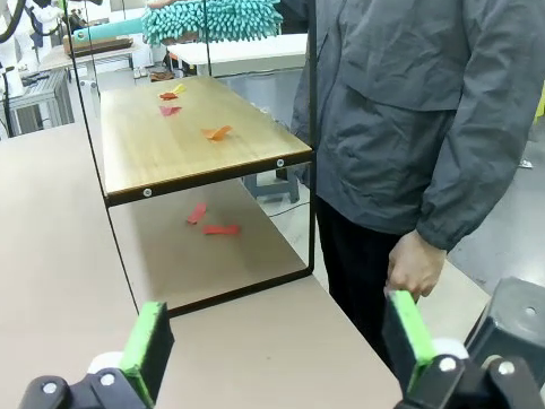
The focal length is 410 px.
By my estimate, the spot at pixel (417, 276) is 0.486 m from the camera.
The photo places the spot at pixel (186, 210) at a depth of 0.619 m.
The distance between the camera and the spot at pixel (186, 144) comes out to 0.423 m.
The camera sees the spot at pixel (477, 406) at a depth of 0.090 m.
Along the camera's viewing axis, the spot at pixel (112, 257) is 0.519 m out.
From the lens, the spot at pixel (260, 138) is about 0.427 m away.
